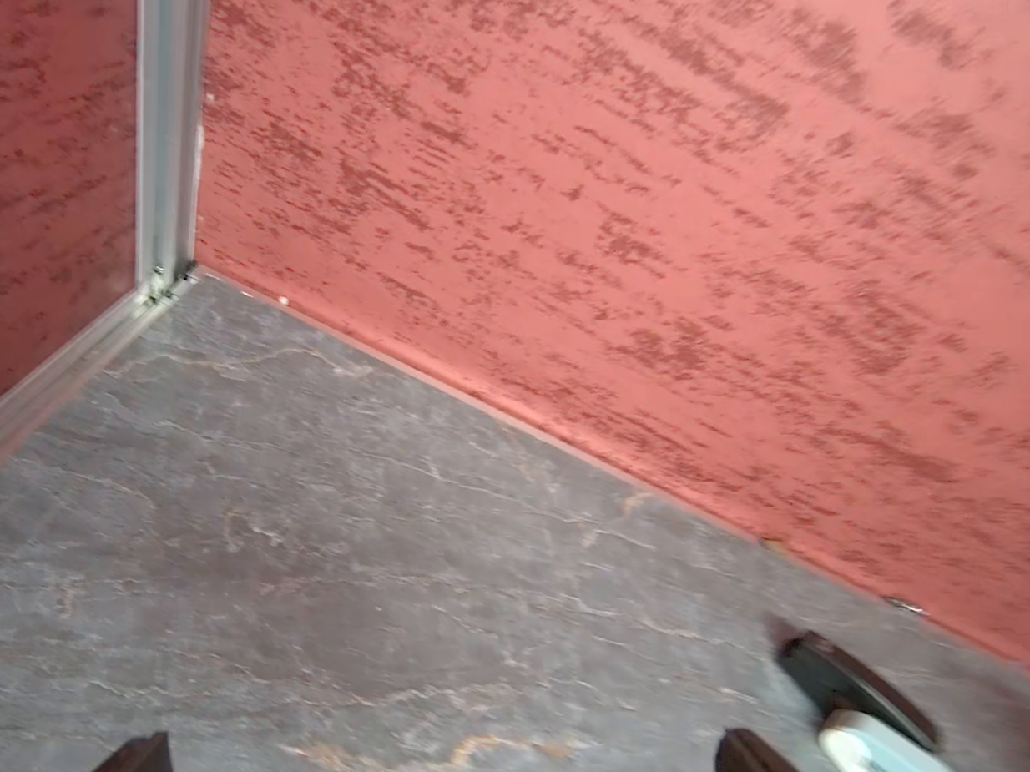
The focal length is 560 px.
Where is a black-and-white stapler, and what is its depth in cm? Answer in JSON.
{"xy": [874, 744], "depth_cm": 39.2}
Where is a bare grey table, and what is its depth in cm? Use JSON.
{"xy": [249, 552], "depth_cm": 34.6}
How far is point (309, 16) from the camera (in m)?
0.389
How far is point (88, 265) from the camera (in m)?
0.436
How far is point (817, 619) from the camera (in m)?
0.505
